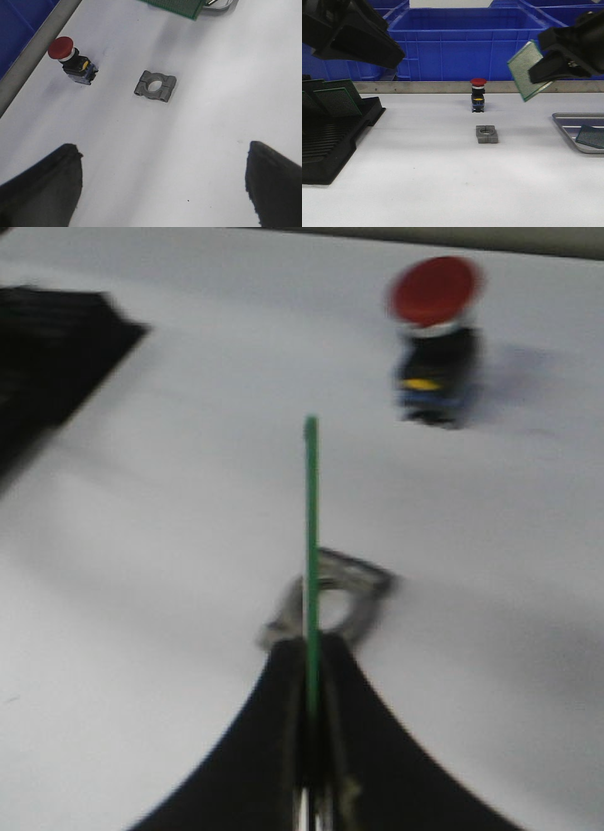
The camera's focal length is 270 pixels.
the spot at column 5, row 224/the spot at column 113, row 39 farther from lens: The spot at column 113, row 39.
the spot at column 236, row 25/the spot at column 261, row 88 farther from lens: The spot at column 236, row 25.
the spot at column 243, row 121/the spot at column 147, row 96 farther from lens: The spot at column 147, row 96.
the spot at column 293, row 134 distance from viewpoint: 301 mm.
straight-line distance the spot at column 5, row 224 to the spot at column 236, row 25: 398 mm.
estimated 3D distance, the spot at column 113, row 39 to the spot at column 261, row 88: 259 mm.
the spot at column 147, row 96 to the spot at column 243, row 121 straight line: 132 mm.
